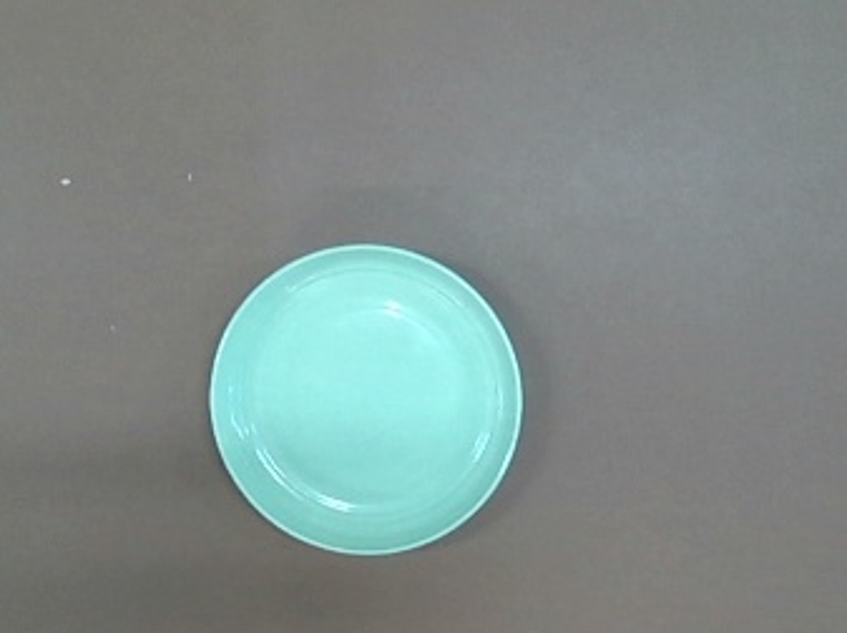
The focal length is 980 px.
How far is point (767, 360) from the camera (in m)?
0.630
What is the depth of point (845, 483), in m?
0.641
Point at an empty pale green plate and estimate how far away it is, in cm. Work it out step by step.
Position in the image: (365, 403)
Endpoints: (255, 289), (477, 511)
Apparent size = √((477 - 255)² + (511 - 289)²) = 314 px
Real size ≈ 20.0 cm
Depth = focal length × real size / apparent size = 980 × 20.0 / 314 = 62.4 cm
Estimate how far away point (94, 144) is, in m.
0.622
